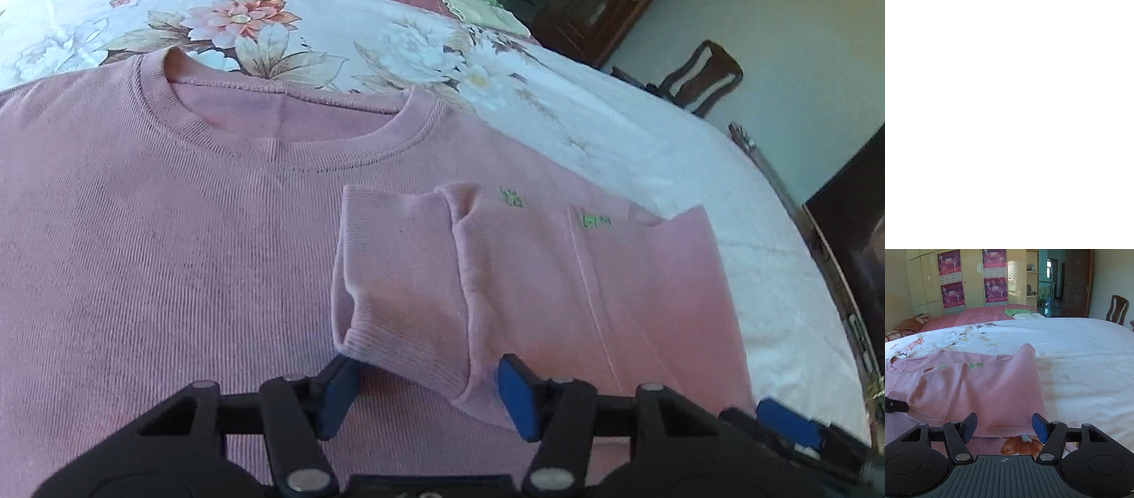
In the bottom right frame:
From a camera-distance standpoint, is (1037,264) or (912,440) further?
(1037,264)

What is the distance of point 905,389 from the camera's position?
0.795ft

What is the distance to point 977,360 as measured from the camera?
1.014 feet

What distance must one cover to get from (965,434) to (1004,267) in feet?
8.607

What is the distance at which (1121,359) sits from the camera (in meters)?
0.308

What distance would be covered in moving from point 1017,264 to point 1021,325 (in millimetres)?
2269

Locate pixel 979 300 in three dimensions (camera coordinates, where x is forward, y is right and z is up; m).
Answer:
(2.237, -0.519, 1.290)

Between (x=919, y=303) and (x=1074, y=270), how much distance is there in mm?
3160

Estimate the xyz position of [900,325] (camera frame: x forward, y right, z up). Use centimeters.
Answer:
(136.8, -139.4, 64.5)

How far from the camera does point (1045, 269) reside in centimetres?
331.9

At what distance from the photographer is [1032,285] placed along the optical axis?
2.490 metres

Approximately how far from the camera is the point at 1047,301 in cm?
384.3

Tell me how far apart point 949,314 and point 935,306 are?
0.316 meters

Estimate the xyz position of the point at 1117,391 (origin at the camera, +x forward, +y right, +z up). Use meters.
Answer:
(0.223, 0.216, -0.033)

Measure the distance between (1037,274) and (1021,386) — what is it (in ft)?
9.952

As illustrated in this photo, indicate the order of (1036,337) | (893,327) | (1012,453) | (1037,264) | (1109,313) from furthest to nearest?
(1037,264) → (1109,313) → (893,327) → (1036,337) → (1012,453)

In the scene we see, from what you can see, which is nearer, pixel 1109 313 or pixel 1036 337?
pixel 1036 337

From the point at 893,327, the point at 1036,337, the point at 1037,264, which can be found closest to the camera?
the point at 1036,337

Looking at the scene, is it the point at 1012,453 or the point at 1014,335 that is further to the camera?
the point at 1014,335

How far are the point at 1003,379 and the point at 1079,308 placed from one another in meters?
3.075

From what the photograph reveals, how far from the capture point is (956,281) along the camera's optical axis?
1.946 meters

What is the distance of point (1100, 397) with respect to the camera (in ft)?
0.712

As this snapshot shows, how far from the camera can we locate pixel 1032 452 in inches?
6.22
